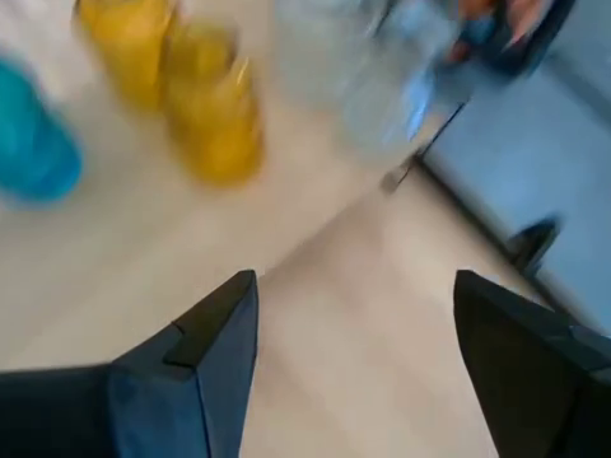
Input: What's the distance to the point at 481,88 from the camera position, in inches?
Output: 59.6 in
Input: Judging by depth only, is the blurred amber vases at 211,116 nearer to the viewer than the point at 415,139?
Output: yep
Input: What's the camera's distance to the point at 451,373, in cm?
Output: 41.7 cm
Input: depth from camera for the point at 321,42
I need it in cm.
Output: 24.9 cm
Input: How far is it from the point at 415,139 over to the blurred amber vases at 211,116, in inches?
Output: 6.7 in
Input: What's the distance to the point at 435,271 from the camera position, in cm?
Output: 44.4 cm
